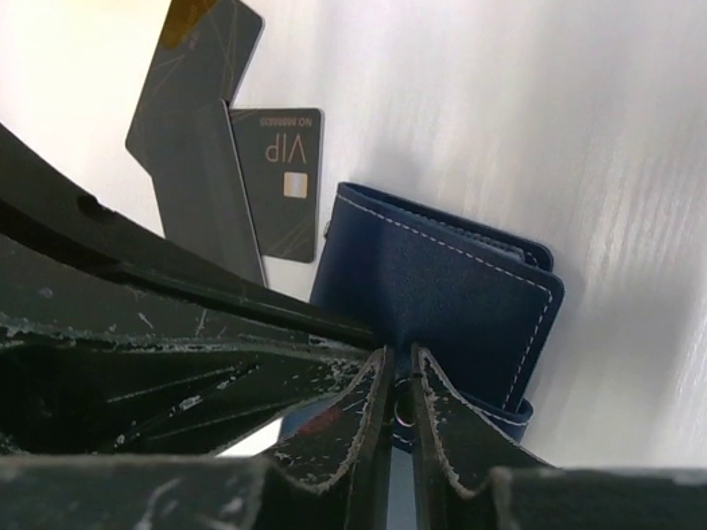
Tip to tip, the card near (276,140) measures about 0.053 meters.
